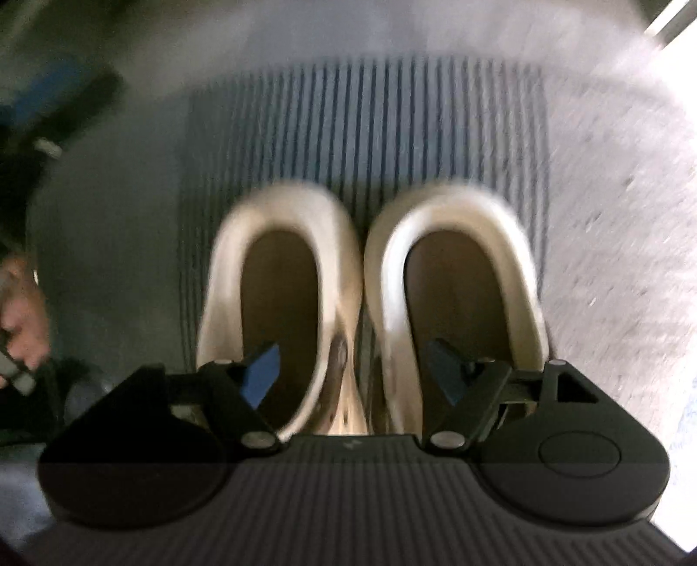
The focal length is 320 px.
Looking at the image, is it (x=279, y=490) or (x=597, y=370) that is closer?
(x=279, y=490)

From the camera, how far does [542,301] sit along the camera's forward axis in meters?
0.19

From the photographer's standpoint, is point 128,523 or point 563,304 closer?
point 128,523

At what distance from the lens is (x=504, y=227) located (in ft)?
0.50

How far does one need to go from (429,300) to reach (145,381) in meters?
0.14

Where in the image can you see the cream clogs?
[283,283]

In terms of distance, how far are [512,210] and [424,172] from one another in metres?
0.06

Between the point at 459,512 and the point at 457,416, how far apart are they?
29mm

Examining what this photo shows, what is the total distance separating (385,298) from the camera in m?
0.16

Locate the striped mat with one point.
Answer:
(370, 122)

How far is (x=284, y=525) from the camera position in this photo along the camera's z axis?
0.128 feet

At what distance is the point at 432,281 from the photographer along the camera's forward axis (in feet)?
0.56

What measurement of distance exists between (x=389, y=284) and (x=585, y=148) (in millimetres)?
173

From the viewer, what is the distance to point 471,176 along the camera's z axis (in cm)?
19.1

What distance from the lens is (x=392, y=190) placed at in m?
0.20

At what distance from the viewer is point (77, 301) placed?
30.1cm

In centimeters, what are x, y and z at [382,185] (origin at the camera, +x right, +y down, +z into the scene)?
(1.8, -7.1, 20.5)

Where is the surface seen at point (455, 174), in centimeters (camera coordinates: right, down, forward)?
(6.5, -7.7, 19.3)
